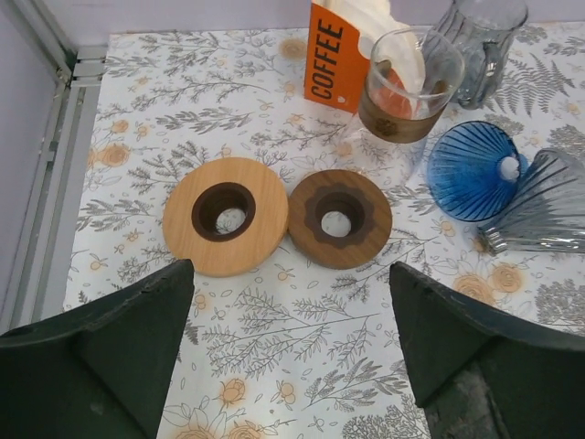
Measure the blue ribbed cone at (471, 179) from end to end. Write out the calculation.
Actual size ~ 9.5 cm
Edges: (465, 221), (480, 121)
Size in the image = sqrt((480 - 465)**2 + (221 - 121)**2) = 101 px
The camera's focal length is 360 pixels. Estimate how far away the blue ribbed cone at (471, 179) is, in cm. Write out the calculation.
Distance = focal length * actual size / size in the image = 360 * 9.5 / 101 = 33.9 cm
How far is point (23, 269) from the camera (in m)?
0.35
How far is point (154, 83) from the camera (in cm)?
42.6
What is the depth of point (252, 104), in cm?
41.7
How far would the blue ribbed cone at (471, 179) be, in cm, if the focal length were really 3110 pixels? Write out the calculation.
Distance = focal length * actual size / size in the image = 3110 * 9.5 / 101 = 292.5 cm
